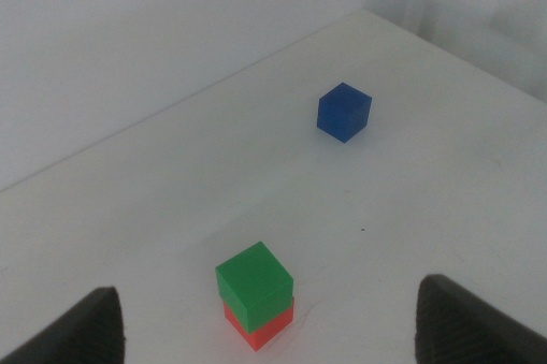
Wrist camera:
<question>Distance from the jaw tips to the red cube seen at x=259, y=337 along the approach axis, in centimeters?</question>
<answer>28.0 centimeters</answer>
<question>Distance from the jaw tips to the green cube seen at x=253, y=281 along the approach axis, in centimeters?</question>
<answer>26.1 centimeters</answer>
